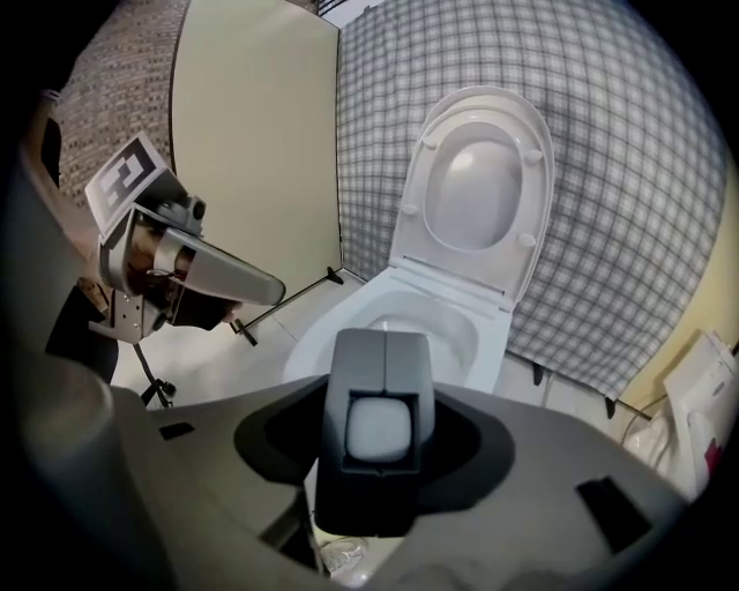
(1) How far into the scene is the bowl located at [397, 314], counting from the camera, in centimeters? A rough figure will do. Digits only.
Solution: 49
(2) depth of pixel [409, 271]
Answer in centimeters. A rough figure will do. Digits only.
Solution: 48
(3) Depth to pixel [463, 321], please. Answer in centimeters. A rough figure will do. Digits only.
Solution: 37
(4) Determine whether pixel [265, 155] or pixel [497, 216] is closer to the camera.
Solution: pixel [497, 216]
